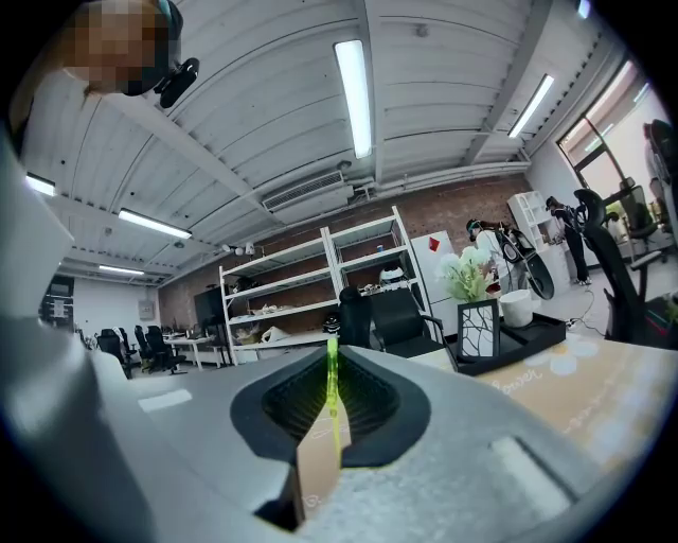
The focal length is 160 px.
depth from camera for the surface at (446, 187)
244.7 cm.
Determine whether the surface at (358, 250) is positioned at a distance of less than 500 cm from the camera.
Yes.
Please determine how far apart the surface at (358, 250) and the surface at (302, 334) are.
161.3 cm.
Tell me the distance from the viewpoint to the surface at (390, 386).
6.6 cm.
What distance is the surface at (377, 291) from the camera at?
177.9 cm.
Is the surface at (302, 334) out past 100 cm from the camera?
Yes.
